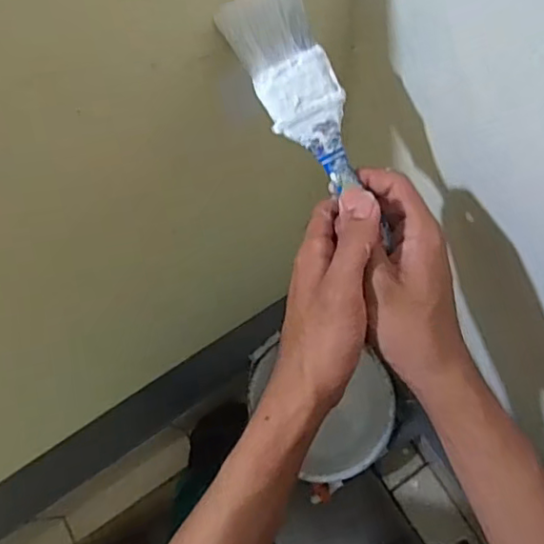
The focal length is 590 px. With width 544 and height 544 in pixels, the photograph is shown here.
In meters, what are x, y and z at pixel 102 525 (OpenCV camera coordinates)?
(-0.361, 0.537, 1.380)

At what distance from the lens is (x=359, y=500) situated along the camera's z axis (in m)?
1.56

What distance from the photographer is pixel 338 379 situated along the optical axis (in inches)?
13.81

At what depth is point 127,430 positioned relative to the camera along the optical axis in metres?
1.30

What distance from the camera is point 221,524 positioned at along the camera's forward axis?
1.149 ft

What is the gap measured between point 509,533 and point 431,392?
9.6cm

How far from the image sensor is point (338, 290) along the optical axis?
0.34 m

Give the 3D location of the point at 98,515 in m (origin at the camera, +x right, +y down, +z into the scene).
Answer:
(-0.368, 0.515, 1.374)

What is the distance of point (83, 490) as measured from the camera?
1341 millimetres

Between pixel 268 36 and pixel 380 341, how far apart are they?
201 mm

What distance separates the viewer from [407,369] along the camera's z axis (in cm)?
36.0

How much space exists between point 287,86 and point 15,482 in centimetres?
110.1

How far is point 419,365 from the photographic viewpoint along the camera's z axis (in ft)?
1.17

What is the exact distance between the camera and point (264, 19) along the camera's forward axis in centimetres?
35.5

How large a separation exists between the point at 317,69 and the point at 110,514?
4.126ft

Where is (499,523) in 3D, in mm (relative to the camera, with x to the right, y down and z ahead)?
(138, 149, 371)
